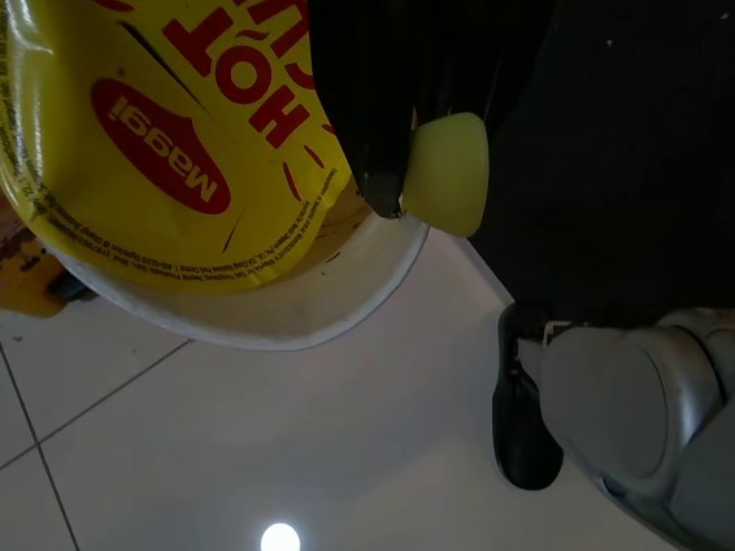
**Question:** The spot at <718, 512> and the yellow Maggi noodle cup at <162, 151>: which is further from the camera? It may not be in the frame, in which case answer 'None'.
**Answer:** spot at <718, 512>

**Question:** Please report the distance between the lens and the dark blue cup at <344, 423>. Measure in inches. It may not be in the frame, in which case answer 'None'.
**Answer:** None

